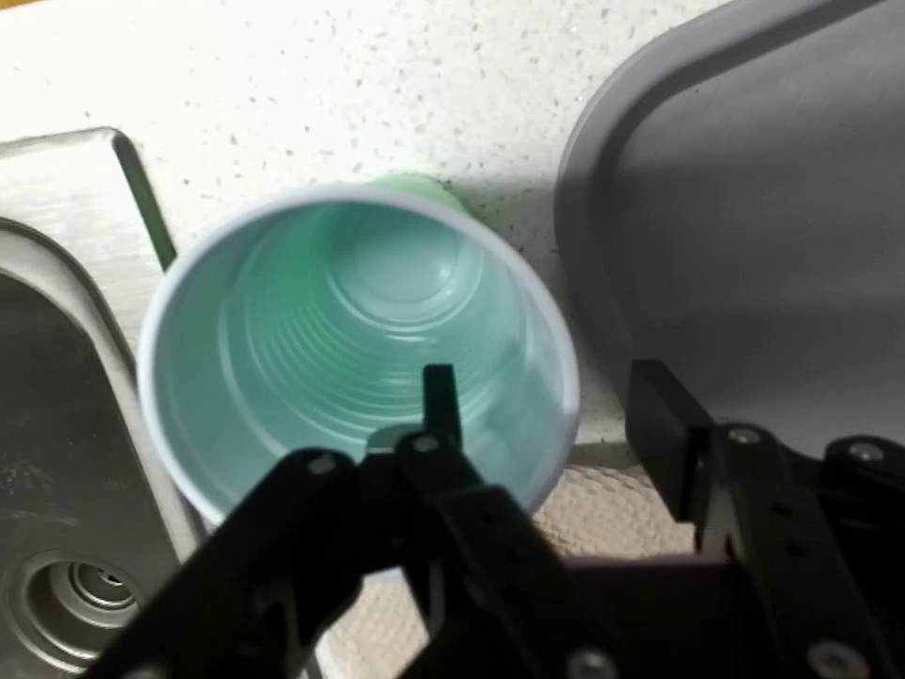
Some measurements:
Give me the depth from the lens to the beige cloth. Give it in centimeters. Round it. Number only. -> 24
